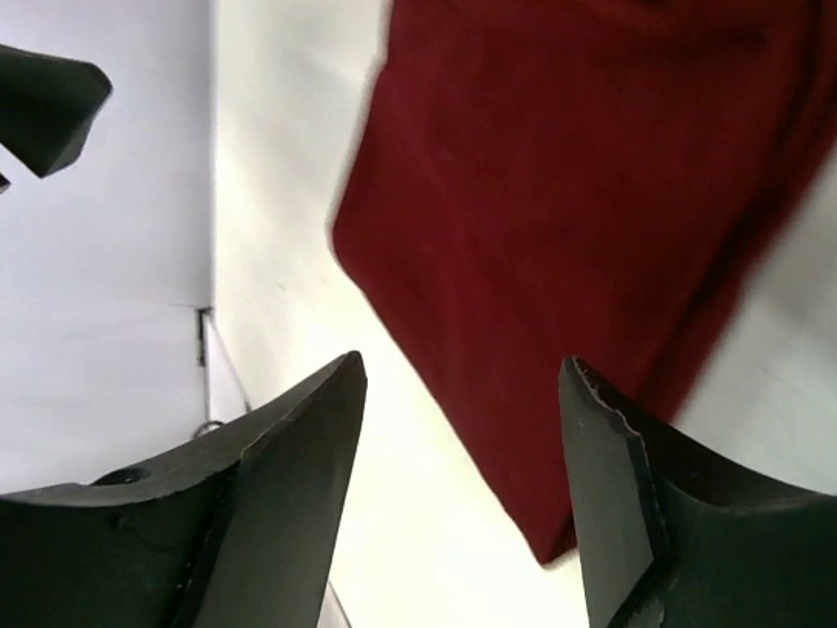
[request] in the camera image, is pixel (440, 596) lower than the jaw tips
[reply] Yes.
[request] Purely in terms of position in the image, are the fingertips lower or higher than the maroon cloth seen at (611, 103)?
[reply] Lower.
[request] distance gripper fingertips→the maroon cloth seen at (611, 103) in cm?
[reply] 9.9 cm.
